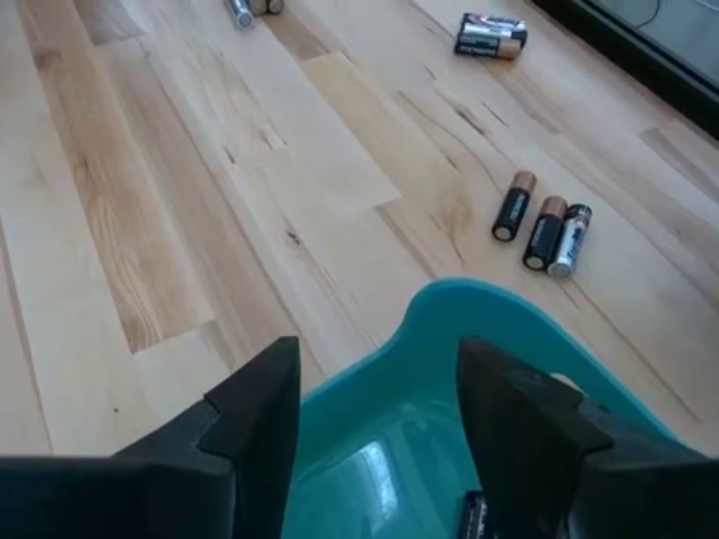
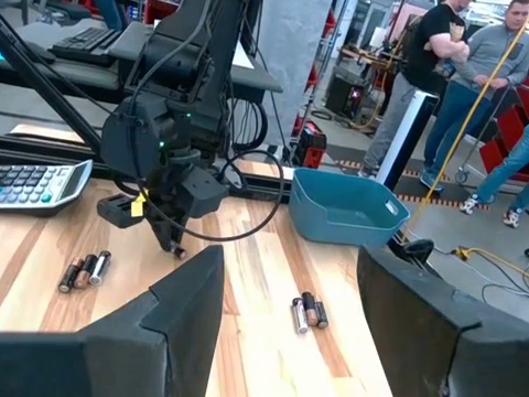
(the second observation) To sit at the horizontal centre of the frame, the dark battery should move right.
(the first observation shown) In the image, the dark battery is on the right.
